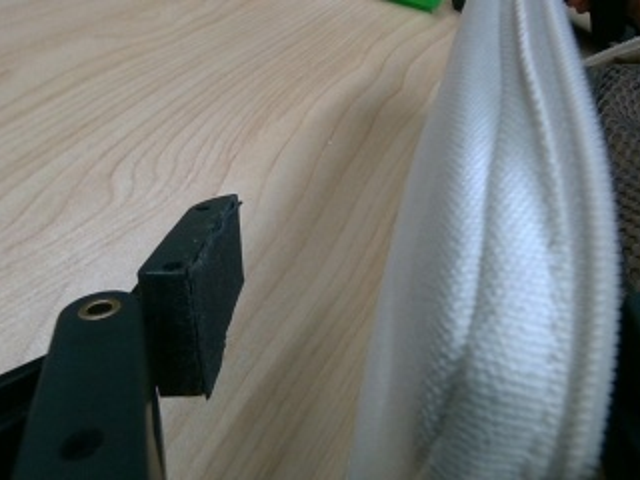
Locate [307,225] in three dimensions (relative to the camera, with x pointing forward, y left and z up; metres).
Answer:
(0.172, 0.005, 0.006)

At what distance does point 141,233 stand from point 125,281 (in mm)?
19

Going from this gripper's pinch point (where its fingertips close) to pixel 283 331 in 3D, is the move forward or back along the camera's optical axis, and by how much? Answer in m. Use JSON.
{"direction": "forward", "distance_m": 0.036}

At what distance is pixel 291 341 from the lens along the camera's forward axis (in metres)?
0.142

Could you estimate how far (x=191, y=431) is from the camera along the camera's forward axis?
0.120 metres

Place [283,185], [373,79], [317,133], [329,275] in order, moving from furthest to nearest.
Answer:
1. [373,79]
2. [317,133]
3. [283,185]
4. [329,275]

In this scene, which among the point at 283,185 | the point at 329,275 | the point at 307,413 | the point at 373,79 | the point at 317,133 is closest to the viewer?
the point at 307,413

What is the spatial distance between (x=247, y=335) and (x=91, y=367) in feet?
0.258

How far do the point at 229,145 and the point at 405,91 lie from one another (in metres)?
0.115

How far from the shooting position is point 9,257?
0.446 feet

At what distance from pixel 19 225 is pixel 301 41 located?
0.583ft

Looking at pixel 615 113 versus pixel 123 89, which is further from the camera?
pixel 123 89

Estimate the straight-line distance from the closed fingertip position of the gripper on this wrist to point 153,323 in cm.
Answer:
5.0

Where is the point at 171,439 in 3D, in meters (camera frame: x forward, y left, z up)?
(0.117, 0.040, -0.054)

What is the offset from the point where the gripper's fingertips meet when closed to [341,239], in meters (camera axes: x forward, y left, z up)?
(0.064, -0.002, -0.004)

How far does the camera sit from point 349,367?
14.1 cm

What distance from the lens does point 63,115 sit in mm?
175

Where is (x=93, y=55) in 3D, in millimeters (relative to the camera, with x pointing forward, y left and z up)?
(200, 104, 85)

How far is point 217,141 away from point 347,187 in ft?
0.195

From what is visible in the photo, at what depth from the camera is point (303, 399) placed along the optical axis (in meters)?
0.132

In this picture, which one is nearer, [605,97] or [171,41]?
[605,97]

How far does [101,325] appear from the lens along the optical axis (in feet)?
0.237

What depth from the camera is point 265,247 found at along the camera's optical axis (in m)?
0.161

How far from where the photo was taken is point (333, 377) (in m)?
0.139

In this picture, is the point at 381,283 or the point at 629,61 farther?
the point at 629,61

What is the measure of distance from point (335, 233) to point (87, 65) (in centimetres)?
13.6

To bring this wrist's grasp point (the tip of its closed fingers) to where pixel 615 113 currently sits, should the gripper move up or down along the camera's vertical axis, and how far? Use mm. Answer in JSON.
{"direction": "up", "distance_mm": 44}
